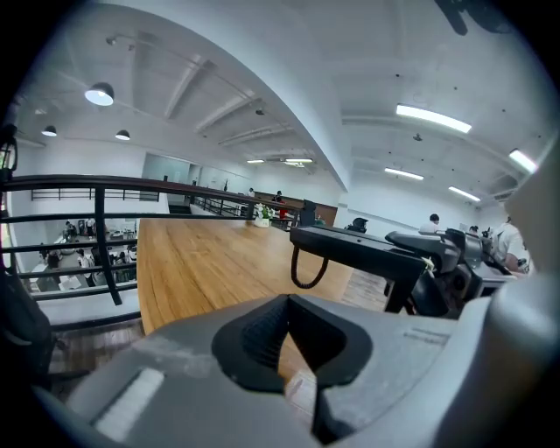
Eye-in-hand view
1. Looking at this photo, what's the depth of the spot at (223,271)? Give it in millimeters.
It's 377 millimeters away.
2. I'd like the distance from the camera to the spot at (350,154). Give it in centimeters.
That's 371.2 centimeters.
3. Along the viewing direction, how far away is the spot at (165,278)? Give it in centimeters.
Maybe 26.1 centimeters.
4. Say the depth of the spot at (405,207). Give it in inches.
It's about 148.1 inches away.
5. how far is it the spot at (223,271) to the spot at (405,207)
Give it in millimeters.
That's roughly 5819 millimeters.
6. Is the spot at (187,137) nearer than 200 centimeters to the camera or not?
no
